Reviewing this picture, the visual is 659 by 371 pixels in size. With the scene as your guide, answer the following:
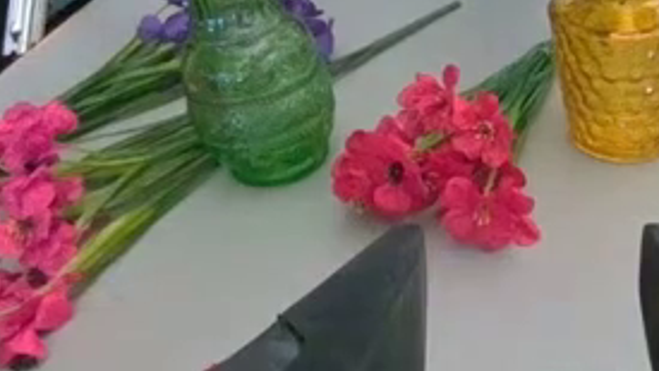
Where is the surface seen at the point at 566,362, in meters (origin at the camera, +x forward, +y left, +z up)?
(0.286, -0.089, -0.067)

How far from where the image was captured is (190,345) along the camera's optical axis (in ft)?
1.12

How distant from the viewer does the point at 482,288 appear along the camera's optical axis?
12.84 inches

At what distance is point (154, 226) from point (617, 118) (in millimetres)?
236

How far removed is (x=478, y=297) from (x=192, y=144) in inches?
7.67

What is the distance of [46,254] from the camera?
0.38 metres

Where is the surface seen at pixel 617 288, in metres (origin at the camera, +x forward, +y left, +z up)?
(0.308, -0.118, -0.043)

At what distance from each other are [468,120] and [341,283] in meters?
0.27

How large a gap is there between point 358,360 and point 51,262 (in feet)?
1.10

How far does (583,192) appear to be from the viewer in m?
0.36

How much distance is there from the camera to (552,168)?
37.8 centimetres

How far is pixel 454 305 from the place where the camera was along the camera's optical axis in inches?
12.71

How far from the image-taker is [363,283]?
86mm

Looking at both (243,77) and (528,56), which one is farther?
(528,56)

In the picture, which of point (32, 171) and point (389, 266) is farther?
point (32, 171)

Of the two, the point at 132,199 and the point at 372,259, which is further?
the point at 132,199

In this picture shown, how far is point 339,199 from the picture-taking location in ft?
1.30
